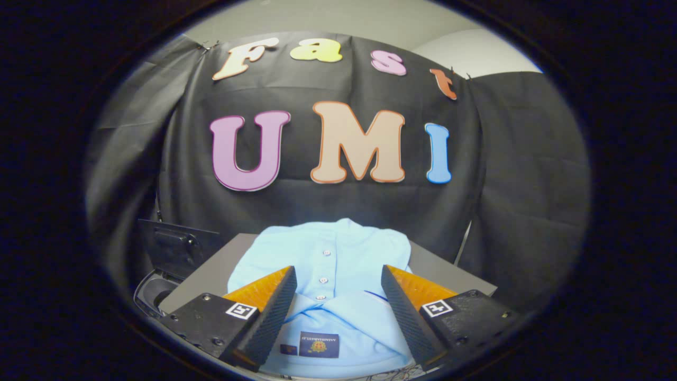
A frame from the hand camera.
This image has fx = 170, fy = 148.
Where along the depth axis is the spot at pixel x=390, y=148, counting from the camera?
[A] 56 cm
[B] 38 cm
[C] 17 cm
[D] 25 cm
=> A
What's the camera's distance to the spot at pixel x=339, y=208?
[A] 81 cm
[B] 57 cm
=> B
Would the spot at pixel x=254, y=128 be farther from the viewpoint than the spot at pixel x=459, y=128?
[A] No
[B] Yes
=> A
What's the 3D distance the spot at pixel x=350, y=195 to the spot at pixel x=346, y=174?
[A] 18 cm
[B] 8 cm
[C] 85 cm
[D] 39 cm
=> B
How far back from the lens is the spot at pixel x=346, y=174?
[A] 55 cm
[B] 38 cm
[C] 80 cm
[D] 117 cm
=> A
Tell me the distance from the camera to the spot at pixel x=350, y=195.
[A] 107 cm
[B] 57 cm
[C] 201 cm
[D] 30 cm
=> B
